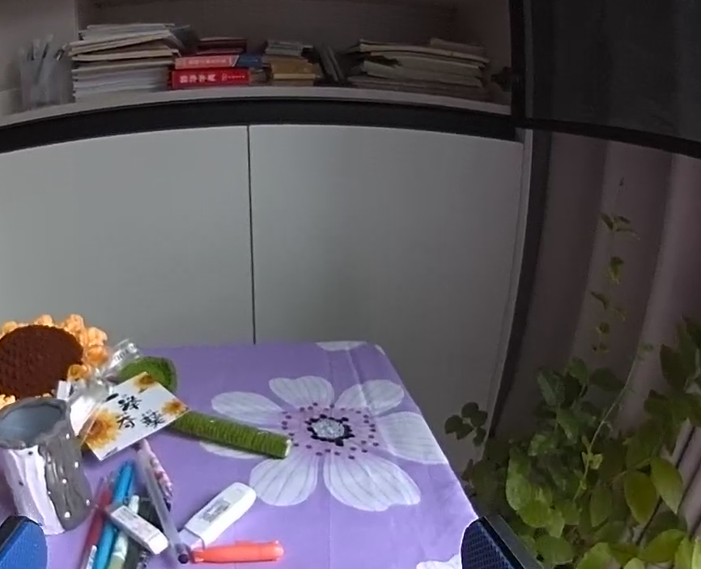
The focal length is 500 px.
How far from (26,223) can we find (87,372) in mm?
442

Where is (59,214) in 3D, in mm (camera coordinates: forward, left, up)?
(759, 495, 140)

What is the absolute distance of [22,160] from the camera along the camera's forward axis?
712 millimetres

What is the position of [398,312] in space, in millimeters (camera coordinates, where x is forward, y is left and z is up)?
(973, -94, -54)

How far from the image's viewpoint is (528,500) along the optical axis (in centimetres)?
56.7

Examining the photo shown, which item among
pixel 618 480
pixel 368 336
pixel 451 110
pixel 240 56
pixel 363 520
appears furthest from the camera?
pixel 368 336

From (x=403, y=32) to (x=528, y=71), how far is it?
369 mm

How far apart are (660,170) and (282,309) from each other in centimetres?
71.7

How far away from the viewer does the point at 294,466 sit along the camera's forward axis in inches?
17.60

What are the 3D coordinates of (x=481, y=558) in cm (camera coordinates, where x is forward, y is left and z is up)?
(9.6, -3.2, -5.8)

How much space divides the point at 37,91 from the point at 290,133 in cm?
46.1

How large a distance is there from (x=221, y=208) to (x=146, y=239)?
140mm

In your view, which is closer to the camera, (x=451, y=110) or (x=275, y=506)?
(x=275, y=506)

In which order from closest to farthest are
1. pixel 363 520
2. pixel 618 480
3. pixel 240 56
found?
pixel 363 520 → pixel 618 480 → pixel 240 56

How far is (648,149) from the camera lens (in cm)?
70.3

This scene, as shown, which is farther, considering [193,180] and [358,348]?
[193,180]

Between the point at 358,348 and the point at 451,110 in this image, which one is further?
the point at 451,110

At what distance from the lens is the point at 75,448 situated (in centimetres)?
33.7

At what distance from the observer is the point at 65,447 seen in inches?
12.64

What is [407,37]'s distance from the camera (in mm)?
1122

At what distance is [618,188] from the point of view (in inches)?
30.73

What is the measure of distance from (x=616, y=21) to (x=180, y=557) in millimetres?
914

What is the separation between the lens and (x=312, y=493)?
413 millimetres
